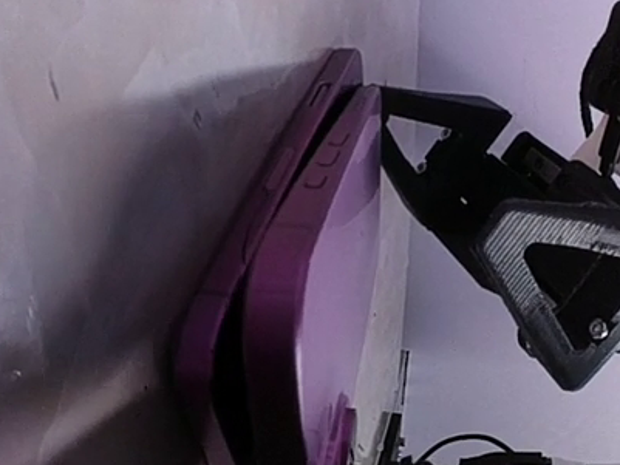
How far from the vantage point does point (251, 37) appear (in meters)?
0.113

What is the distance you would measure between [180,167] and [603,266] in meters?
0.140

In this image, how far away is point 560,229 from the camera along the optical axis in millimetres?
142

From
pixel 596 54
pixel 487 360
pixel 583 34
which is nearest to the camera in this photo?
pixel 596 54

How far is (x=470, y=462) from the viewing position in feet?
1.500

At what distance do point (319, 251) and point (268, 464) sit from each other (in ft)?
0.110

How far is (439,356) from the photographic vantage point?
646 mm

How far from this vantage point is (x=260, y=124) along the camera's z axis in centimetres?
12.4

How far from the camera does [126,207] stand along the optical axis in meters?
0.076

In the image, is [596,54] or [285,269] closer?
[285,269]

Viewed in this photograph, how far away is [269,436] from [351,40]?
0.565ft

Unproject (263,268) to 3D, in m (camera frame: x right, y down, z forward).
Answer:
(-0.006, 0.005, 0.076)

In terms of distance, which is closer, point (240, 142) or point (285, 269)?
point (285, 269)

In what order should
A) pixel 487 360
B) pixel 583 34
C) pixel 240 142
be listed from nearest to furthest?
pixel 240 142, pixel 583 34, pixel 487 360

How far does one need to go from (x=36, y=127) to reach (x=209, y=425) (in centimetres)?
5.5

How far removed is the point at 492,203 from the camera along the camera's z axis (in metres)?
0.240

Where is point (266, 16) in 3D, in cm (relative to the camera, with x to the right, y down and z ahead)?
(-1.0, -5.0, 12.0)

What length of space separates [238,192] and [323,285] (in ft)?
0.123

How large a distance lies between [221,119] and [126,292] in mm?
42

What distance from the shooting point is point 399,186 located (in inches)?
9.52

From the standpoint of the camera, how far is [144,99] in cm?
7.7

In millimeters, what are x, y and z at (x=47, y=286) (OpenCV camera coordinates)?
(-32, 7, 60)

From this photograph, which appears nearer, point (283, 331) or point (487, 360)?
point (283, 331)
